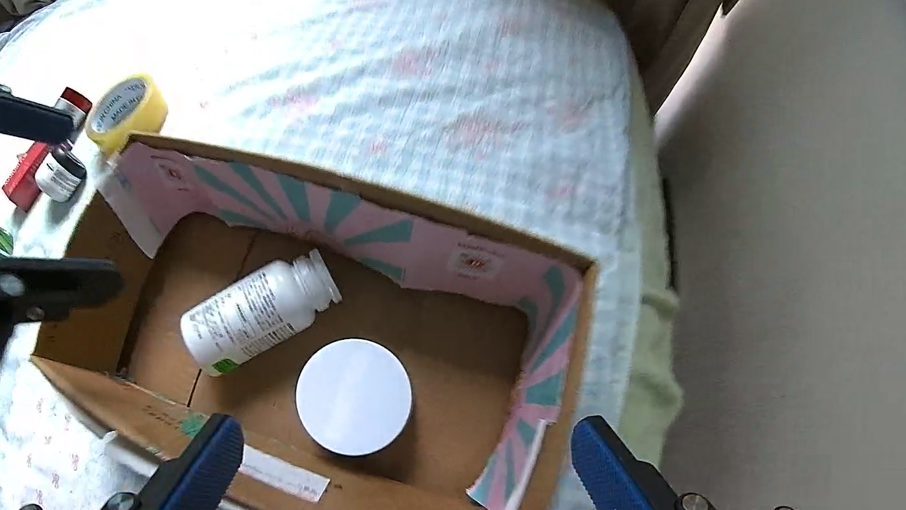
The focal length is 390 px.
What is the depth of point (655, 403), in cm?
27.6
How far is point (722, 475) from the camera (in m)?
0.294
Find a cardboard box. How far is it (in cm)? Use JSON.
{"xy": [493, 371], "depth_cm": 26.1}
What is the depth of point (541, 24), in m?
0.369
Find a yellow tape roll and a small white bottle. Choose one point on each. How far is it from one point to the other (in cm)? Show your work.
Yellow tape roll: at (122, 109), depth: about 32.3 cm
Small white bottle: at (274, 302), depth: about 23.1 cm
Difference in the image plane: about 33.7 cm
Depth difference = 32.3 - 23.1 = 9.2 cm
Distance = sqrt(difference in the image plane^2 + depth difference^2) = sqrt(33.7^2 + 9.2^2) = 34.9 cm
